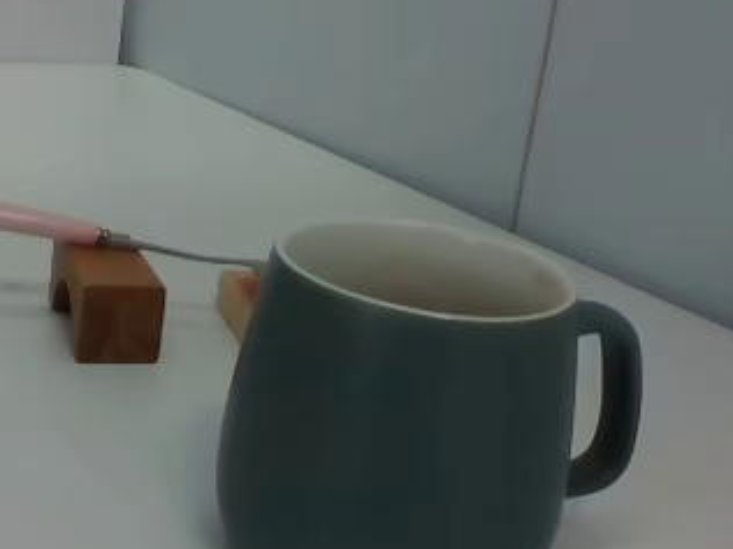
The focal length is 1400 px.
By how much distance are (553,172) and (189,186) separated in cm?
19.0

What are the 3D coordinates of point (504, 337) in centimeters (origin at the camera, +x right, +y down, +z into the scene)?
(3.3, 1.5, 33.5)

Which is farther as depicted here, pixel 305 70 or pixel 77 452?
pixel 305 70

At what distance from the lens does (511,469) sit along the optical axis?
34.7 cm

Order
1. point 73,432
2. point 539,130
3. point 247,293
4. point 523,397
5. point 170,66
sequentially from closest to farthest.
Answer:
point 523,397
point 73,432
point 247,293
point 539,130
point 170,66

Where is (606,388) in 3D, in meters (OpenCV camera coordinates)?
(0.069, 0.033, 0.411)

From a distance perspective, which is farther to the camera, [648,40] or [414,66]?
[414,66]

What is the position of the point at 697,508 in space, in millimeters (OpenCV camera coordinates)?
(106, 75, 464)

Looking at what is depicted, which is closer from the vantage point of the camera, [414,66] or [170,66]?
[414,66]

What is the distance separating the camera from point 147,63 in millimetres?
1002

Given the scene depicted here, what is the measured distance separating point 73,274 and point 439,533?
0.203 m

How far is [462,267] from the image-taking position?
1.310 feet

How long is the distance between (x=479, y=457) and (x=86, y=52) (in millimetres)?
725

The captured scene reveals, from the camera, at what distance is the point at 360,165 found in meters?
0.844

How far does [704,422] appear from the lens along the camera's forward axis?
0.538m

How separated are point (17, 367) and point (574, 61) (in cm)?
35.6

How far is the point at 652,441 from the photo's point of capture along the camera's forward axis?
0.512 meters

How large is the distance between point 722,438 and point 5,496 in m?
0.268

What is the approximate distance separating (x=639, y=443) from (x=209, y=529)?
18.1 centimetres

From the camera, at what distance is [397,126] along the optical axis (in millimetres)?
817

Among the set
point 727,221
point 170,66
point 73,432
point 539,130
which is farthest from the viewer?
point 170,66

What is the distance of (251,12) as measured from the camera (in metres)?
0.907

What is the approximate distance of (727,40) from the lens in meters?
0.647
